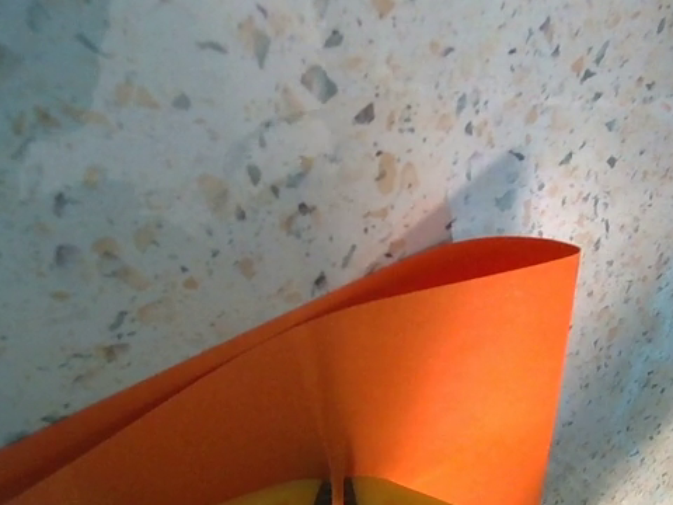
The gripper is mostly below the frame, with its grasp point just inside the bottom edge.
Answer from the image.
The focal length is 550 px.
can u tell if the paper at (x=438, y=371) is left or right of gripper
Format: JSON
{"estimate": "right"}
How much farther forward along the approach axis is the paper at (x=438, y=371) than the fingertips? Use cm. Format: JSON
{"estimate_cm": 0.7}
